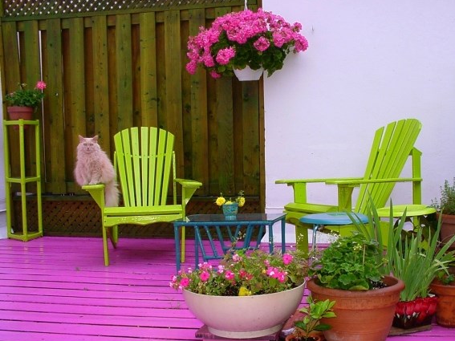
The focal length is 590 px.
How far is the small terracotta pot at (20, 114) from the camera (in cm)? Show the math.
Edges: (7, 112), (33, 112)
Real size ≈ 23.1 cm
Size in the image = 33 - 7 = 26 px
Distance = focal length * real size / size in the image = 590 * 23.1 / 26 = 524.2 cm
